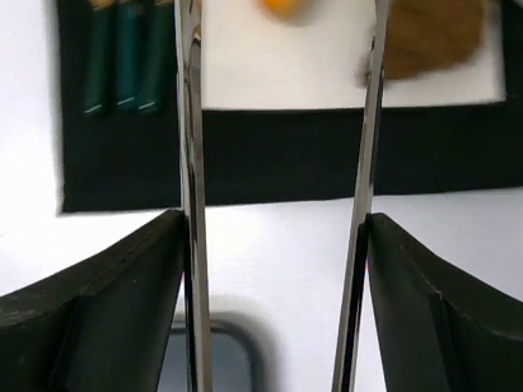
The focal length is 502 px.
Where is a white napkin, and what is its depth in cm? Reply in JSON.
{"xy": [258, 63], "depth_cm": 35.9}
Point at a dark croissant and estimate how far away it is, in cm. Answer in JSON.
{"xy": [435, 16], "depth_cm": 31.9}
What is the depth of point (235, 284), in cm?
37.2
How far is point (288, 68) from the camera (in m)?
0.358
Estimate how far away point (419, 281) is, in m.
0.092
